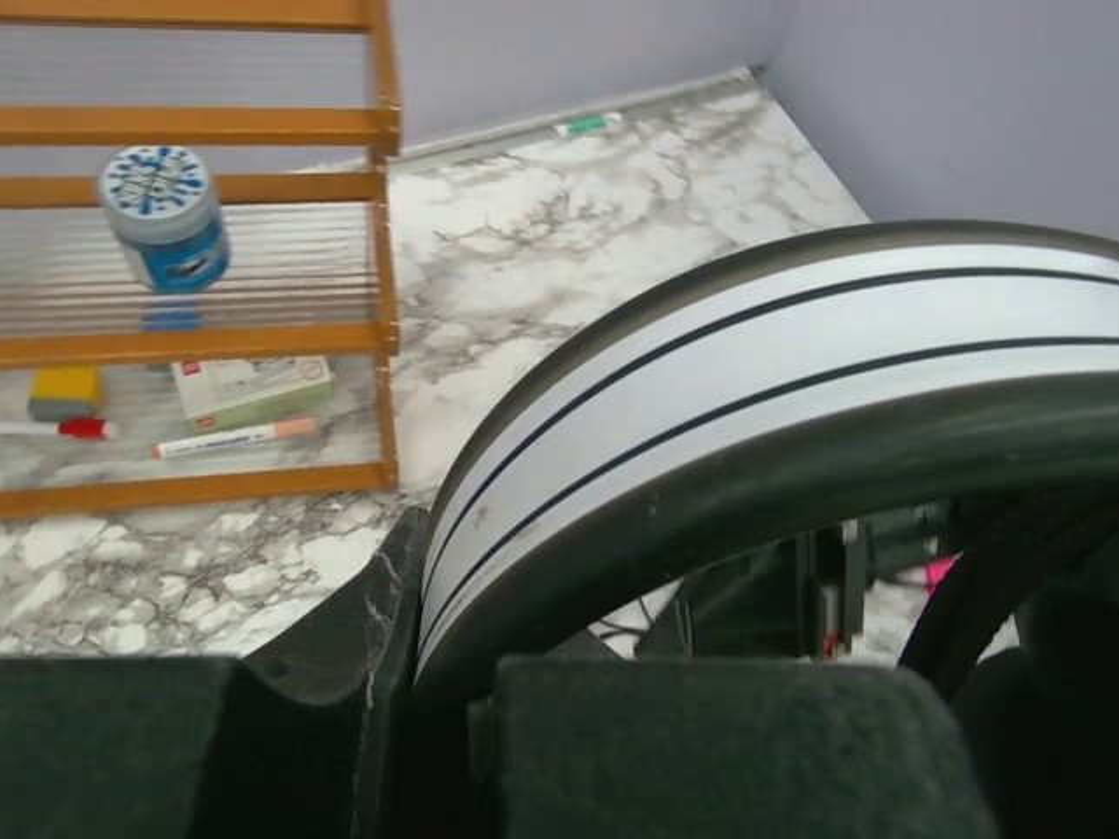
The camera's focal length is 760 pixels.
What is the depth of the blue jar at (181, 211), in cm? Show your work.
Physical size ≈ 6.3 cm
Opposite edges: (117, 240), (218, 195)
Size in pixels = √((218 − 117)² + (240 − 195)²) = 111 px
Distance from the camera = focal length × physical size / size in pixels = 760 × 6.3 / 111 = 43.1 cm
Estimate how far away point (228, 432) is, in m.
0.58
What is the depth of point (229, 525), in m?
0.58
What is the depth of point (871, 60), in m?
0.80
